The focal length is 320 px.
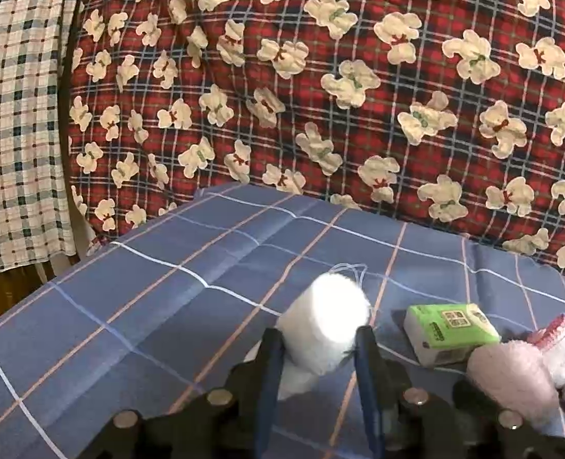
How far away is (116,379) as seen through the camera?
0.540ft

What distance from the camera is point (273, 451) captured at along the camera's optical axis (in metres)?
0.138

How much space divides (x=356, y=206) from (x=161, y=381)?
385mm

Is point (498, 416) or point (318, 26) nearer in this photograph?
point (498, 416)

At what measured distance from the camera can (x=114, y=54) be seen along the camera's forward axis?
0.525 metres

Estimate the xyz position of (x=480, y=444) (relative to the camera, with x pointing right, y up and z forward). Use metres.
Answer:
(0.047, -0.053, 0.052)

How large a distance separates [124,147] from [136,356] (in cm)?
55.0

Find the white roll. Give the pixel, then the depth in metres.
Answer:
(325,325), 0.105 metres

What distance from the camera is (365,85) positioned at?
1.224 feet

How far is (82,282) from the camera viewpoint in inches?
9.69

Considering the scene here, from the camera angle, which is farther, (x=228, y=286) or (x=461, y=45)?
(x=461, y=45)

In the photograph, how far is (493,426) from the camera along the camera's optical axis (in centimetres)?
5.5

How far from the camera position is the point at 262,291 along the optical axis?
26.5 centimetres

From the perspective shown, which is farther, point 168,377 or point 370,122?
point 370,122

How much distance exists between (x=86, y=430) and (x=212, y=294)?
15.1 centimetres

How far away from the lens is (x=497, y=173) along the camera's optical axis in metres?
0.344

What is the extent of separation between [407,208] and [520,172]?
0.176m

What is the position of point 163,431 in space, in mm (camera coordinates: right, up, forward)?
(-34, -52, 67)
